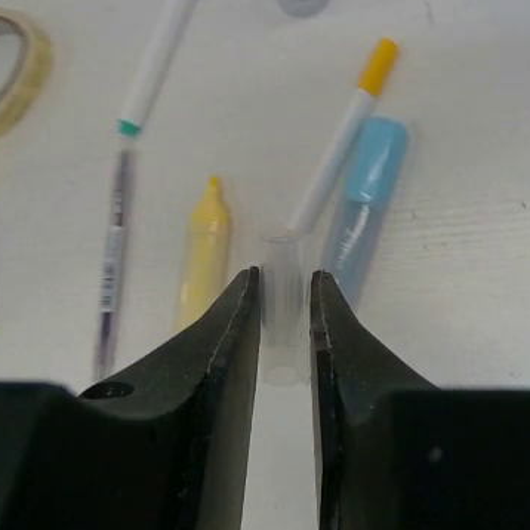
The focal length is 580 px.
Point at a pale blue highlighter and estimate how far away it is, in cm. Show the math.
Pixel: (381, 145)
Edge pixels: (340, 203), (383, 217)
Size in the image = √((383 − 340)² + (217 − 203)²) = 45 px
Actual size ≈ 2.3 cm
Distance from the camera = focal length × actual size ÷ size in the image = 580 × 2.3 ÷ 45 = 29.6 cm
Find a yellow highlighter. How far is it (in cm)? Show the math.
Pixel: (210, 227)
Edge pixels: (187, 251), (227, 256)
Size in the image = √((227 − 187)² + (256 − 251)²) = 40 px
Actual size ≈ 2.2 cm
Distance from the camera = focal length × actual size ÷ size in the image = 580 × 2.2 ÷ 40 = 31.9 cm
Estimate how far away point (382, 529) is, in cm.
3.8
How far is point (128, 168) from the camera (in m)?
0.338
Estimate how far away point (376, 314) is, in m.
0.294
